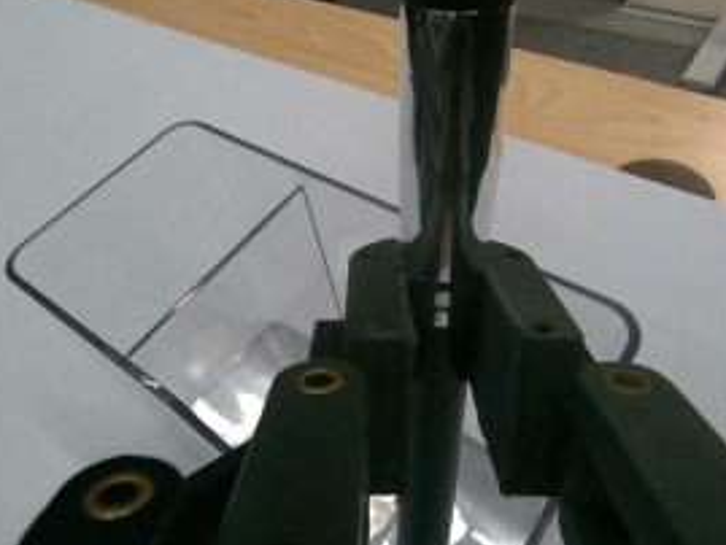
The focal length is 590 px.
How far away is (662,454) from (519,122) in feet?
0.946

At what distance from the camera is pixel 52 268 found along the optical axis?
145 millimetres

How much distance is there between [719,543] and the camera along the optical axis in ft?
0.157

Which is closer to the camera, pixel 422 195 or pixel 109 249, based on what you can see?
pixel 422 195

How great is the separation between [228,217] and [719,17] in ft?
5.073

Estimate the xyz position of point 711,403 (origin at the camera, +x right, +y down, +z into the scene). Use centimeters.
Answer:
(11.7, 4.4, 19.3)

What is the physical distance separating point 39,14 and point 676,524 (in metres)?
0.519

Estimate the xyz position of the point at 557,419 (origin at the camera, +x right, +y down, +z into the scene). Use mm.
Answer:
(26, 19, 77)

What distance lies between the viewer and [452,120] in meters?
0.080

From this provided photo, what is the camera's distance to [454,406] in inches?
4.11

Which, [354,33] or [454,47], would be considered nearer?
[454,47]

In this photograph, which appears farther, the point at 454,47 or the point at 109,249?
the point at 109,249

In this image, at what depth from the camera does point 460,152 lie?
0.082m

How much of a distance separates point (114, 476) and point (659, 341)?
20.0cm

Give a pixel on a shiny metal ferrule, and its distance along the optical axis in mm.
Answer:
(452,117), 80 mm

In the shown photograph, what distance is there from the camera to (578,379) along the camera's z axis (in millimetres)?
72

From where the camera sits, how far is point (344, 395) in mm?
69

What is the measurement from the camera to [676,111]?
0.308m

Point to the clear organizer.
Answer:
(174, 276)
